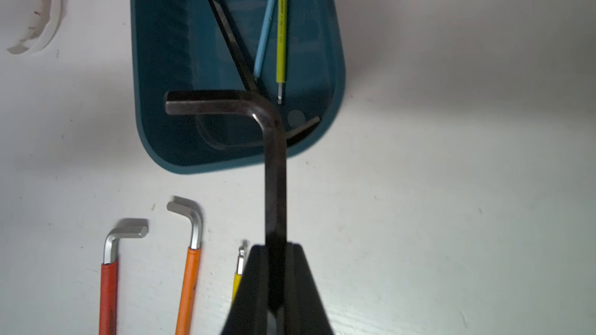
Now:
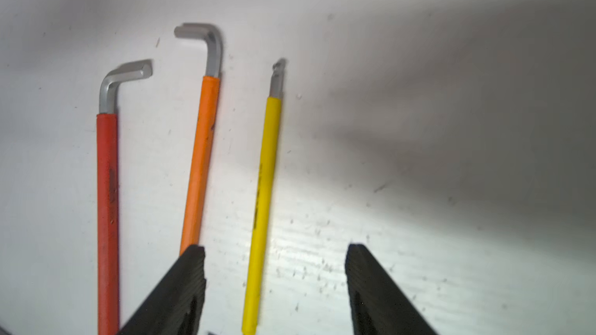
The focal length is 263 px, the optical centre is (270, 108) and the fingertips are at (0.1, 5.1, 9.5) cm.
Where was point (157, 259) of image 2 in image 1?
out of view
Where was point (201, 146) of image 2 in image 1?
[185, 305]
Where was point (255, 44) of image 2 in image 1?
[227, 224]
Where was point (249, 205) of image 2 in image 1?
out of view
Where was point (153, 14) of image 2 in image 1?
[149, 173]
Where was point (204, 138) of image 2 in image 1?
[187, 297]
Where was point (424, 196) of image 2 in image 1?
out of view
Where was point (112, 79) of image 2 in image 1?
[114, 236]
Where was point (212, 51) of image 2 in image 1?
[195, 227]
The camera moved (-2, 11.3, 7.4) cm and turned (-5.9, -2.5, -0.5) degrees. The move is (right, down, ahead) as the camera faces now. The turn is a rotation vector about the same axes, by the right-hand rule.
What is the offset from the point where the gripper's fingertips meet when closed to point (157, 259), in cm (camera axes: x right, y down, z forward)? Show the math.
Same point in image 1: out of view, so can't triangulate
Estimated depth ≈ 19.8 cm
Right of the camera ≈ -8.6 cm
Down from the camera ≈ 10.7 cm
From the fingertips = (right, down, depth) - fingertips = (-8.6, 10.7, 19.8) - (0.1, 5.1, 9.5) = (-8.7, 5.6, 10.3) cm
Between the fingers? no
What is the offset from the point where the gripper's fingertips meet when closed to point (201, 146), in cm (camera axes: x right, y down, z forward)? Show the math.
Same point in image 1: (185, 305)
Lens distortion: small, but non-square pixels can throw off triangulation
Estimated depth ≈ 17.7 cm
Right of the camera ≈ -4.7 cm
Down from the camera ≈ 2.4 cm
From the fingertips = (right, down, depth) - fingertips = (-4.7, 2.4, 17.7) - (0.1, 5.1, 9.5) = (-4.8, -2.7, 8.2) cm
Between the fingers? no
